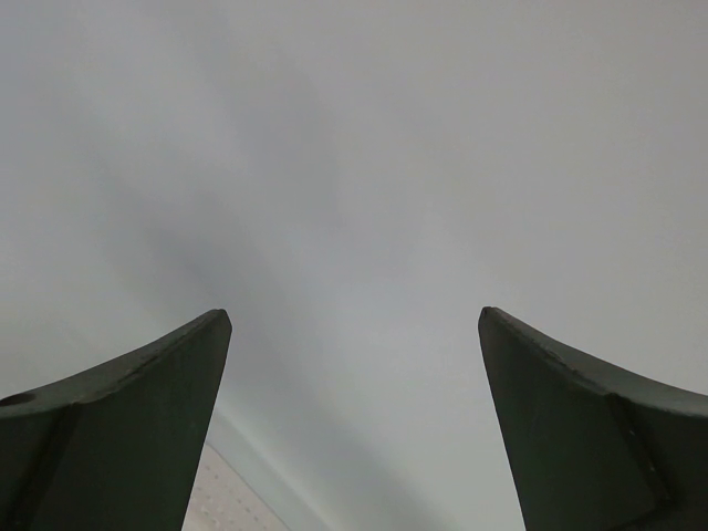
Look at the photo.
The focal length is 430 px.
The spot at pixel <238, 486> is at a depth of 339 millimetres.
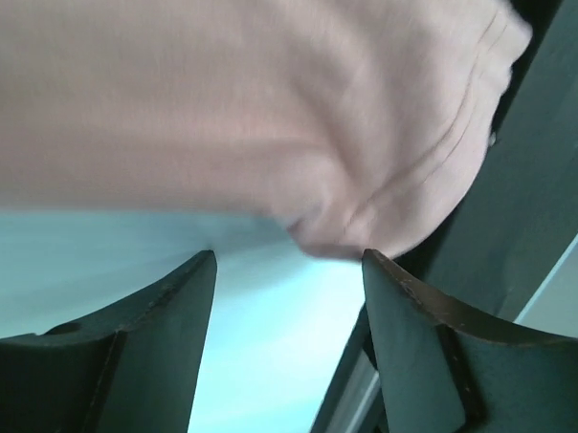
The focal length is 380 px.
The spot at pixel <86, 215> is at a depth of 121 millimetres.
